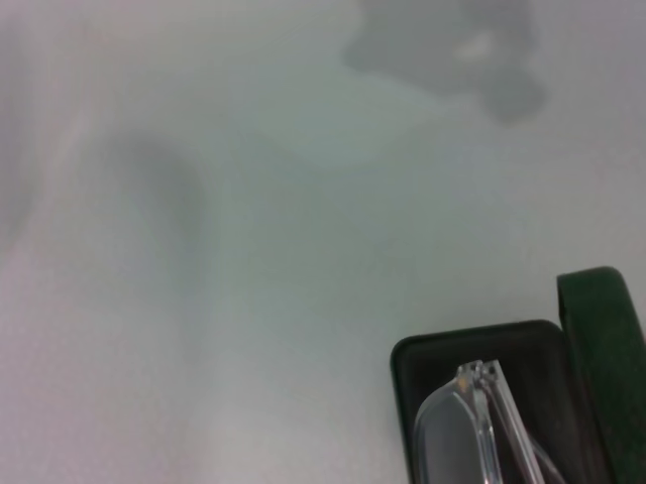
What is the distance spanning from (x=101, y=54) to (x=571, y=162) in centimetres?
24.2

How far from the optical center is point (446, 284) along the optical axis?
0.27m

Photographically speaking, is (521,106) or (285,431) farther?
(521,106)

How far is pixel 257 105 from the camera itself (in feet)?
1.00

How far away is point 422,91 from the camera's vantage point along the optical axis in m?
0.30

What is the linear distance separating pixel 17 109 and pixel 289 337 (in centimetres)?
18.2

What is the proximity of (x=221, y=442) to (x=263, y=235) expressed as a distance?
9.1cm

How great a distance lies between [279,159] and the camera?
0.966 feet

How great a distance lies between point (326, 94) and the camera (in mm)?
307

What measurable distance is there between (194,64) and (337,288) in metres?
0.14

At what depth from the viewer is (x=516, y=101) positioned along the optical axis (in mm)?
301

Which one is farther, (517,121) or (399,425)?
(517,121)

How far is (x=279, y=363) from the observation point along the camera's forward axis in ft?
0.85

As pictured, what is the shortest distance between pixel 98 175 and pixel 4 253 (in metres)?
0.06

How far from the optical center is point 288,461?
0.25 meters

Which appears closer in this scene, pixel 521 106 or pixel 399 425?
pixel 399 425

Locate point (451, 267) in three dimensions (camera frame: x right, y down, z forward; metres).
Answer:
(0.054, 0.011, 0.272)

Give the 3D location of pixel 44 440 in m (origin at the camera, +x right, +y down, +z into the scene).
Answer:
(-0.117, 0.080, 0.253)

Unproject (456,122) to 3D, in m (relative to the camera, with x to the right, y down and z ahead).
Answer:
(0.062, -0.059, 0.298)

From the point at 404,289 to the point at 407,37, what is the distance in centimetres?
13.6

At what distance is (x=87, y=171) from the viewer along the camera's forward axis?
11.66 inches
